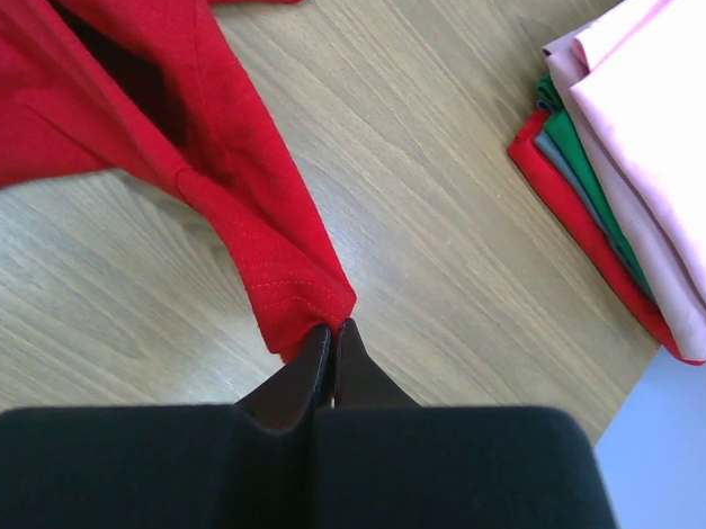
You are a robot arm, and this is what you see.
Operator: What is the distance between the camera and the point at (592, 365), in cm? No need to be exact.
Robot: 38
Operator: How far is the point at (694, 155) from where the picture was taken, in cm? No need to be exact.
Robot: 27
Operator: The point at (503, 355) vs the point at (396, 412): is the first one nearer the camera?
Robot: No
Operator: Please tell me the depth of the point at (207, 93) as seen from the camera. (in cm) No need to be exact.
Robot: 20
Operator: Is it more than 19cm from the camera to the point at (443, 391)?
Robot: Yes
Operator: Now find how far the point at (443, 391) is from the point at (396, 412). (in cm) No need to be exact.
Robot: 32
